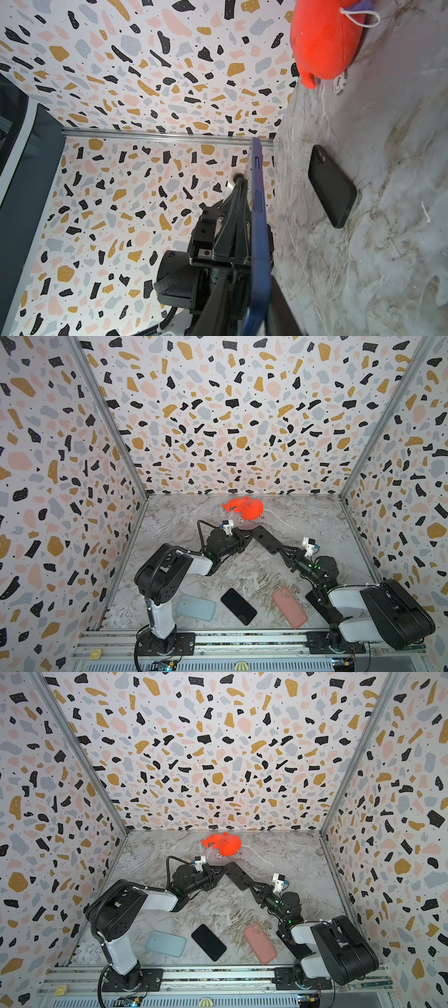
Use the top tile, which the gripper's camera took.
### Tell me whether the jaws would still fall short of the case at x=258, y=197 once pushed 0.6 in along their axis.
Yes.

